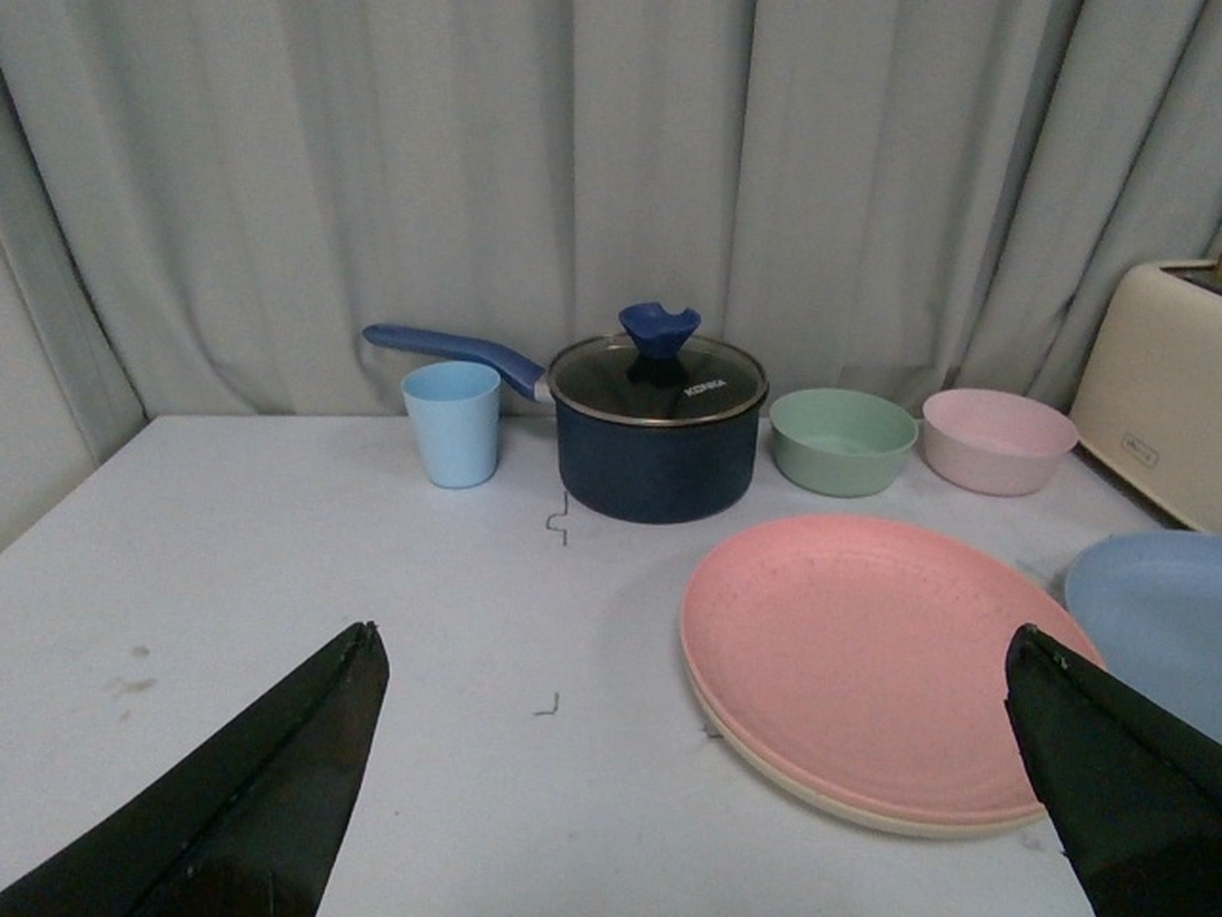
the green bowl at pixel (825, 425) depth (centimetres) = 67.7
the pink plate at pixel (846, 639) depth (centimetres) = 45.7
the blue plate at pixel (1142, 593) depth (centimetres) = 50.4
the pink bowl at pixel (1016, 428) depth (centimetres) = 66.5
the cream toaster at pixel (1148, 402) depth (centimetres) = 59.1
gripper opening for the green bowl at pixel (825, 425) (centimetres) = 11.1
